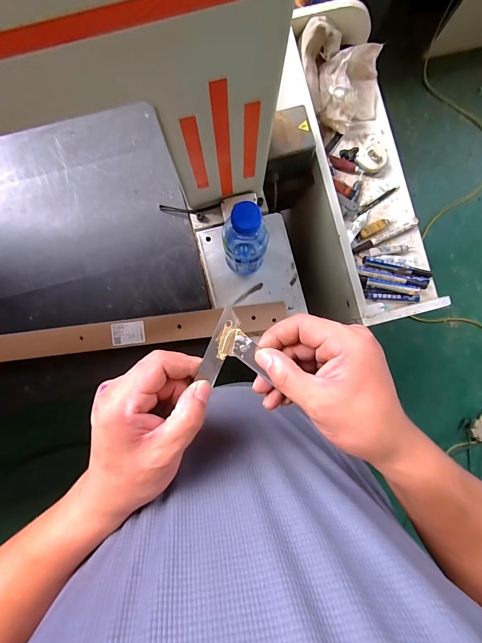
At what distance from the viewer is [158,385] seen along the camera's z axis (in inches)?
9.15

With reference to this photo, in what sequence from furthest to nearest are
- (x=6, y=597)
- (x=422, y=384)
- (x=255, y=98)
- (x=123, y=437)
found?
(x=422, y=384) → (x=255, y=98) → (x=6, y=597) → (x=123, y=437)

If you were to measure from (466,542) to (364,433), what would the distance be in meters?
0.143

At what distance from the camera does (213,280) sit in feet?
2.009

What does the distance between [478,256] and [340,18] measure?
117.6 cm

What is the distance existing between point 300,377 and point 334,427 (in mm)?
42

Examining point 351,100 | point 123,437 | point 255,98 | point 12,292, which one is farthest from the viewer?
point 351,100

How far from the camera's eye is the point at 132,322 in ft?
1.938

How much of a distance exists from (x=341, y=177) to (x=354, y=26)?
0.315m

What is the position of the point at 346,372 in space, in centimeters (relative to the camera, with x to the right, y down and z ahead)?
(7.3, 3.5, 22.4)

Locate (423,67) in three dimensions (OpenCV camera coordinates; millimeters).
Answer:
(835, -1163, 1479)

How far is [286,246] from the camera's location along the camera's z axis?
619 mm

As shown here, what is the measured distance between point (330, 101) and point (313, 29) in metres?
0.131

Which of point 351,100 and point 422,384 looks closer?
point 351,100

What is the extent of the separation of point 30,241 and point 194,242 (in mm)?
315

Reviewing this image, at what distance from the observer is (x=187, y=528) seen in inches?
8.72

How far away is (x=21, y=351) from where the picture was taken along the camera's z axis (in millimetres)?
603

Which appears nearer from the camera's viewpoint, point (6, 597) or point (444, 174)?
point (6, 597)

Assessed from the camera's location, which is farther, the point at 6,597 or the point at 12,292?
the point at 12,292

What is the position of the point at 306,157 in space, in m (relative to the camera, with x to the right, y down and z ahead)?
(0.125, -0.315, 0.621)

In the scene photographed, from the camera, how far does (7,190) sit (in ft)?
2.043

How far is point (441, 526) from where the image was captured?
10.40 inches

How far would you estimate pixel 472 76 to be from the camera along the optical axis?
5.068 feet
